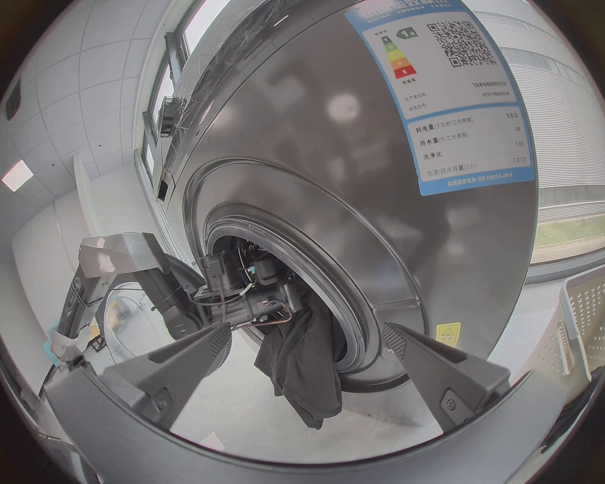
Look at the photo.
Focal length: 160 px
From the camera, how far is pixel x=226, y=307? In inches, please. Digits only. 8.7
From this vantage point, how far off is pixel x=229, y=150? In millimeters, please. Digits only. 126
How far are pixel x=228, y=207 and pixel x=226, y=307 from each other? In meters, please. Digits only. 0.147
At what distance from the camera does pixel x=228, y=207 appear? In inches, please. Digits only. 7.1
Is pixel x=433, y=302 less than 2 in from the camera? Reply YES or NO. NO.
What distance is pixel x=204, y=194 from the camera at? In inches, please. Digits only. 7.7
